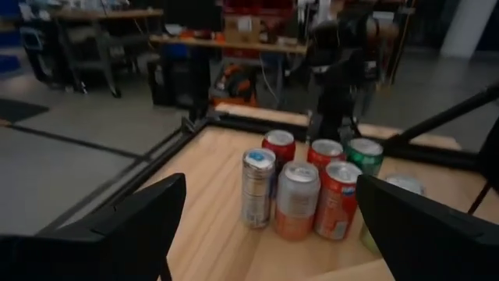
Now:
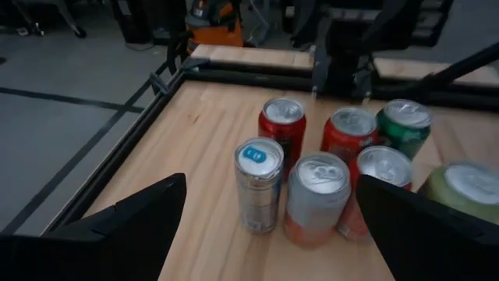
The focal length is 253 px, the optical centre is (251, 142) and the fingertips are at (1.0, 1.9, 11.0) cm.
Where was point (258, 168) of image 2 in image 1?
[258, 164]
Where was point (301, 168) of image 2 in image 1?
[287, 169]
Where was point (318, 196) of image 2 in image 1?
[297, 183]
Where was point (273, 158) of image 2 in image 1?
[268, 159]
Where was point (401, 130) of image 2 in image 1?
[361, 157]
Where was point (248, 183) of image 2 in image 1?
[250, 173]
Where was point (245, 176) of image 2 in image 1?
[249, 167]
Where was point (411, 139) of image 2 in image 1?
[368, 163]
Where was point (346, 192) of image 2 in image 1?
[316, 184]
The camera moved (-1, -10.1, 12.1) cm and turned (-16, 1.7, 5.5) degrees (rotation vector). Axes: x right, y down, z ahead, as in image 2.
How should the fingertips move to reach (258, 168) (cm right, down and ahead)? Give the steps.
Match in image 1: (258, 164)
Lens distortion: small
Without the rotation = (258, 164) rotated by (16, -1.7, -5.5) degrees = (249, 92)
Shift in y = 92 − 168 = -76 px
Pixels from centre = 92 − 142 = -50 px
Depth = (focal length × move down − pixels from centre × move ahead) / shift = (253 × (-10.1) − (-50) × 12.1) / (-76) = (-2555.3 − (-605)) / (-76) = -1950.3 / (-76) = 25.7 cm
Right of the camera = (x − centre x) × depth / focal length = (258 − 251) × 25.7 / 253 = 0.7 cm
Down from the camera = (y − centre y) × depth / focal length = (168 − 142) × 25.7 / 253 = 2.6 cm
From the fingertips = (right, down, depth) − fingertips = (0.7, 2.6, 25.7) − (1.0, 1.9, 11.0) = (-0.3, 0.7, 14.7) cm
Between the fingers? no
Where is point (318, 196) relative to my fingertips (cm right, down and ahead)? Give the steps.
Match in image 1: (297, 183)
Lens distortion: small
Without the rotation = (297, 183) rotated by (16, -1.7, -5.5) degrees = (289, 108)
Shift in y = 108 − 196 = -88 px
Pixels from centre = 108 − 142 = -34 px
Depth = (focal length × move down − pixels from centre × move ahead) / shift = (253 × (-10.1) − (-34) × 12.1) / (-88) = (-2555.3 − (-411.4)) / (-88) = -2143.9 / (-88) = 24.4 cm
Right of the camera = (x − centre x) × depth / focal length = (318 − 251) × 24.4 / 253 = 6.5 cm
Down from the camera = (y − centre y) × depth / focal length = (196 − 142) × 24.4 / 253 = 5.2 cm
From the fingertips = (right, down, depth) − fingertips = (6.5, 5.2, 24.4) − (1.0, 1.9, 11.0) = (5.5, 3.3, 13.4) cm
Between the fingers? no
